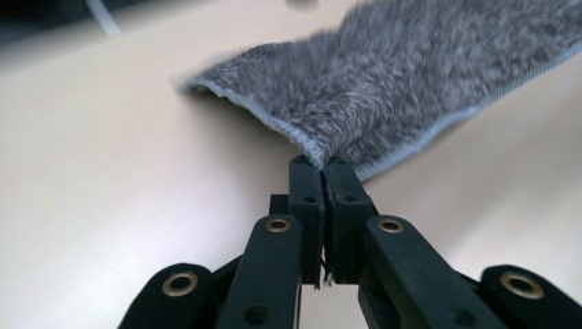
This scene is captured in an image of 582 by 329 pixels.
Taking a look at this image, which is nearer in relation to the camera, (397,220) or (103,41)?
(397,220)

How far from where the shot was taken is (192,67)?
12.89 inches

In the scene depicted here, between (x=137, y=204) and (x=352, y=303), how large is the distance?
0.565ft

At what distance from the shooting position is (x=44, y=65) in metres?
0.33

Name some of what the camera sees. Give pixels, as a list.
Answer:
- cloth (412,76)

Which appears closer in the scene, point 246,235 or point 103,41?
point 246,235

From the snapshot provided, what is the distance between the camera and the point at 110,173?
245mm

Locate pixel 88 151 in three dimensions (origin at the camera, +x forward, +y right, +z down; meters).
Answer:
(0.258, -0.177, -0.012)

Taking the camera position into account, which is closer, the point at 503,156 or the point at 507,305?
the point at 507,305

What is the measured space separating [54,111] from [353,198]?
12.81 inches

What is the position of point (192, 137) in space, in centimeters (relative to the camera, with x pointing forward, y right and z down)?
(26.8, -8.9, -2.4)

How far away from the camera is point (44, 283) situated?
195 millimetres

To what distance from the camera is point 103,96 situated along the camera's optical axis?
0.979ft

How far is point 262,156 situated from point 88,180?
143mm

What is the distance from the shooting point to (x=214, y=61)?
33.5 cm

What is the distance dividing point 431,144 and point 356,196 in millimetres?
218

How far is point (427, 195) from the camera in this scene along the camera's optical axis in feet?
0.78

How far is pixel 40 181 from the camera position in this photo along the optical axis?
24.0 cm
